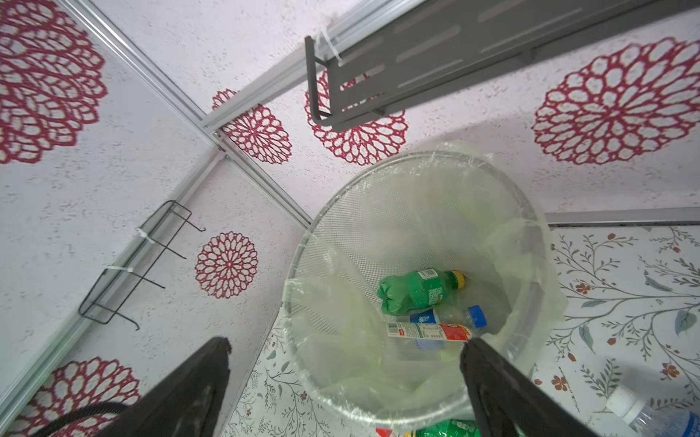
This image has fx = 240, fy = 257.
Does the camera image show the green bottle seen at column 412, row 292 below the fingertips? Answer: No.
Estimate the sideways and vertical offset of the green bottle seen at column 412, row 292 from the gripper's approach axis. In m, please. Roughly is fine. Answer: Right by 0.11 m; down by 0.22 m.
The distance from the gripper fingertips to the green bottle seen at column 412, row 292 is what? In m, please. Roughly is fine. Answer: 0.36 m.
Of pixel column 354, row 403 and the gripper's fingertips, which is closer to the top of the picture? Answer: The gripper's fingertips.
